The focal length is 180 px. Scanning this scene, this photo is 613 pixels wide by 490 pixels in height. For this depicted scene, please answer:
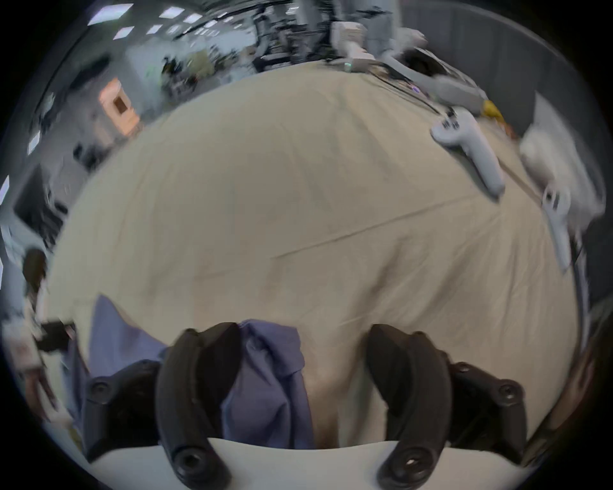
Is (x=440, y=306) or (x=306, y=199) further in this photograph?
(x=306, y=199)

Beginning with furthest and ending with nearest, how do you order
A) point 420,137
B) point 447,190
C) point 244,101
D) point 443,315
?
point 244,101, point 420,137, point 447,190, point 443,315

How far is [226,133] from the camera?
0.187m

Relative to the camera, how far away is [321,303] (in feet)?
0.334

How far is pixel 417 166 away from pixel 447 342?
147mm

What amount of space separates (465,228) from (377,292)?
0.092m

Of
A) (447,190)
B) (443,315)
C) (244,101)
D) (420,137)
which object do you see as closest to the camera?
(443,315)

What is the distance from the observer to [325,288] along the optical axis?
10.4 cm

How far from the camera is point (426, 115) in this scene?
178 mm

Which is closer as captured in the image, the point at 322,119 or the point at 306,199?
the point at 306,199

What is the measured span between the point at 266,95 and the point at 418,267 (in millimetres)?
333

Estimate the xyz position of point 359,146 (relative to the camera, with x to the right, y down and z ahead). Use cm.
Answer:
(4.9, -9.1, 14.8)

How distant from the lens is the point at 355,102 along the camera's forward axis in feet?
0.637

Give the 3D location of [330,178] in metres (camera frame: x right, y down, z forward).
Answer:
(0.018, -0.051, 0.132)

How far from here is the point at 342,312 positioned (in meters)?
0.108

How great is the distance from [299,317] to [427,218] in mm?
113

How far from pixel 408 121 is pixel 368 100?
72 mm

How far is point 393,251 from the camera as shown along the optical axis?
0.106m

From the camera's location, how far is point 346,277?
10.4cm

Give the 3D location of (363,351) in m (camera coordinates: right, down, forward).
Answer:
(0.038, 0.072, 0.105)

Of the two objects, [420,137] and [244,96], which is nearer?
[420,137]

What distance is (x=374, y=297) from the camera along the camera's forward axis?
0.098 metres

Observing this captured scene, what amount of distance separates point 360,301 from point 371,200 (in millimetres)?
70
